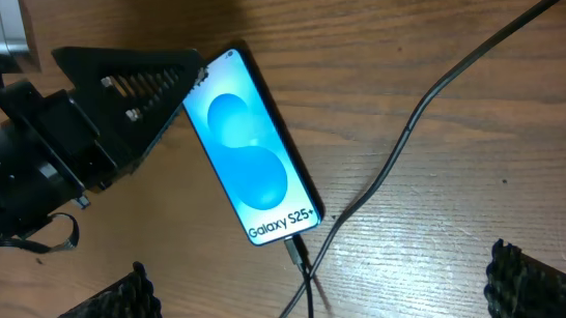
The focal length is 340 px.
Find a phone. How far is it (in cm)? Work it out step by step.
Position in the image: (235, 118)
Endpoints: (209, 63), (290, 234)
Apparent size = √((290 - 209)² + (234 - 63)²) = 189 px
True size ≈ 15.4 cm
Distance = focal length × true size / apparent size = 340 × 15.4 / 189 = 27.7 cm
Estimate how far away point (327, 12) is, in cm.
23.8
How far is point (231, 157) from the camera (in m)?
0.283
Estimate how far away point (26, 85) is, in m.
0.173
